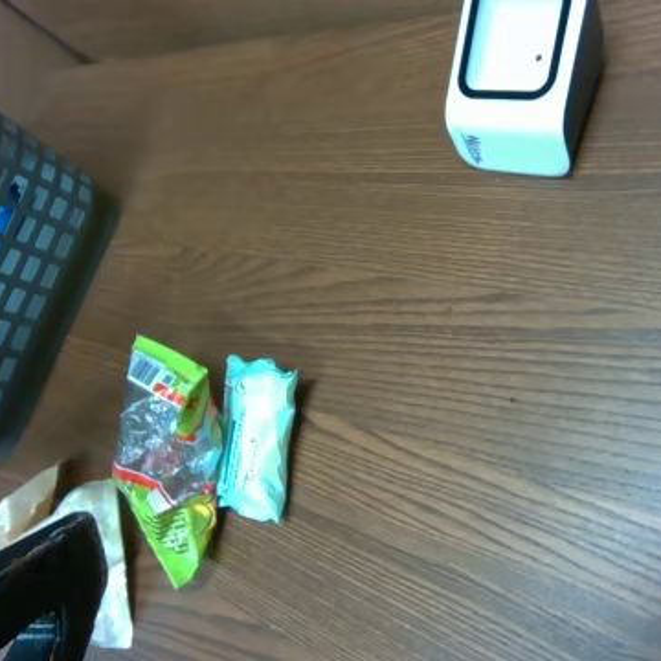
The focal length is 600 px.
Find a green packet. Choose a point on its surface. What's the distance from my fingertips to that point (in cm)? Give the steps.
Where the fingertips would meet: at (386, 546), depth ≈ 9.5 cm
Green packet: at (169, 428), depth ≈ 46.6 cm
Forward = object depth - fingertip depth = 46.6 - 9.5 = 37.1 cm
Right of the fingertips ≈ -17.1 cm
Down from the fingertips ≈ 4.5 cm
Total distance = sqrt(forward^2 + right^2 + down^2) = sqrt(37.1^2 + (-17.1)^2 + 4.5^2) = 41.1 cm
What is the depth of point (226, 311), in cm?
56.4
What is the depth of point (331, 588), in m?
0.428
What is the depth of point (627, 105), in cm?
42.6
